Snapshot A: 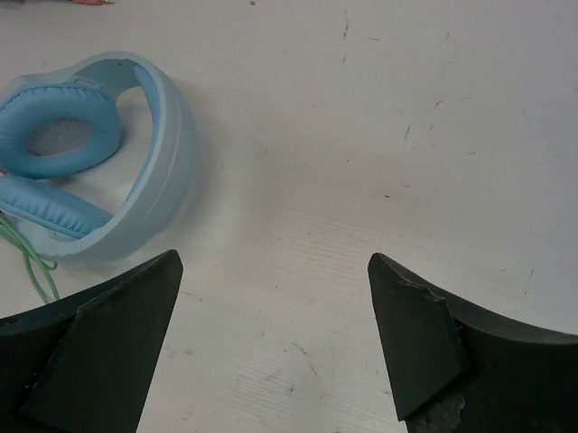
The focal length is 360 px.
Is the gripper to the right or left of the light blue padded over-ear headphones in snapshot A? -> right
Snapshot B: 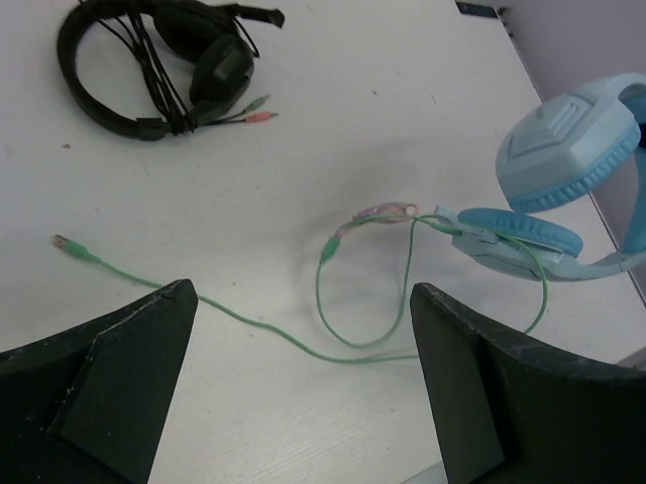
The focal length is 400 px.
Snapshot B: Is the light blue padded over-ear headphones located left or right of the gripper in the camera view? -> right
